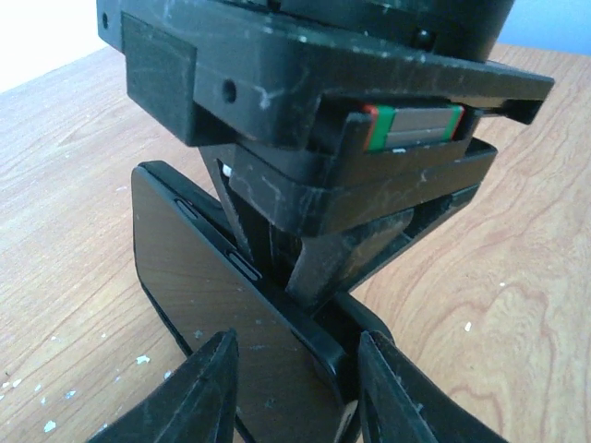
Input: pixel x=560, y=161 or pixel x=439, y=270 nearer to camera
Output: pixel x=439, y=270
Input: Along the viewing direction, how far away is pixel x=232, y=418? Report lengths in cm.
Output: 8.9cm
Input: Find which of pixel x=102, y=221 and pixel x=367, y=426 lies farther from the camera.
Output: pixel x=102, y=221
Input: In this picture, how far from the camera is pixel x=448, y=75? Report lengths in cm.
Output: 5.5cm
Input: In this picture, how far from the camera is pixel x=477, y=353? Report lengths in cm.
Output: 16.0cm
